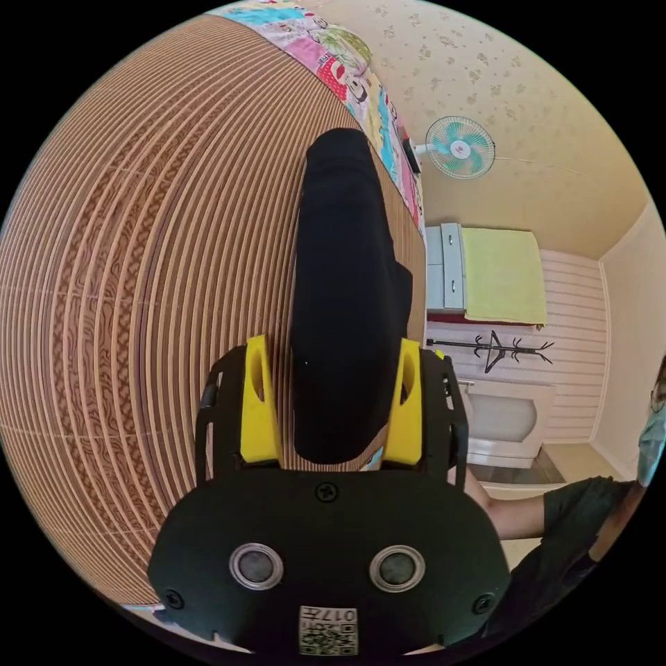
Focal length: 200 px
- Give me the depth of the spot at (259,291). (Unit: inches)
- 6.8 in
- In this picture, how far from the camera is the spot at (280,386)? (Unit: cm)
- 19.5 cm
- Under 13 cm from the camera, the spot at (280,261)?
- No
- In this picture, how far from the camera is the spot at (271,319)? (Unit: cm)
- 18.7 cm
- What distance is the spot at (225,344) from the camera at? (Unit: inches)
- 5.9 in
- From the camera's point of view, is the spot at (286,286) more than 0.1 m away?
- Yes
